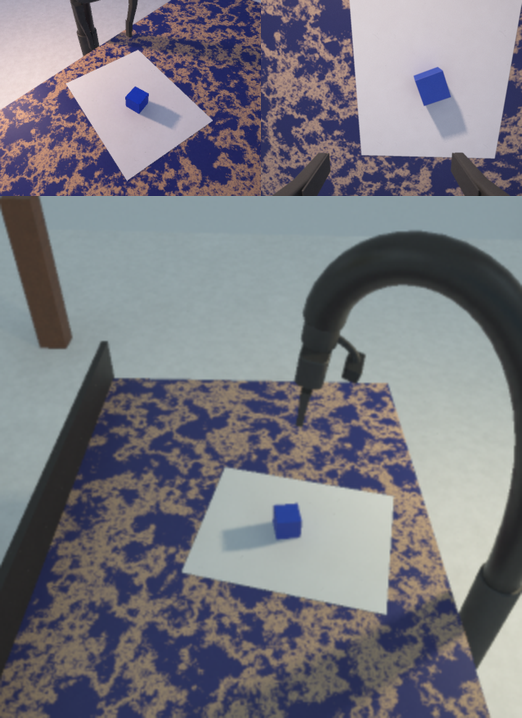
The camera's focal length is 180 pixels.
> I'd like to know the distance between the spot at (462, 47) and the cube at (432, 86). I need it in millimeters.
110 mm
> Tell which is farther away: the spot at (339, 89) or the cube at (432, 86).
the spot at (339, 89)
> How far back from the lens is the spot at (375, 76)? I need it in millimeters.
400 mm
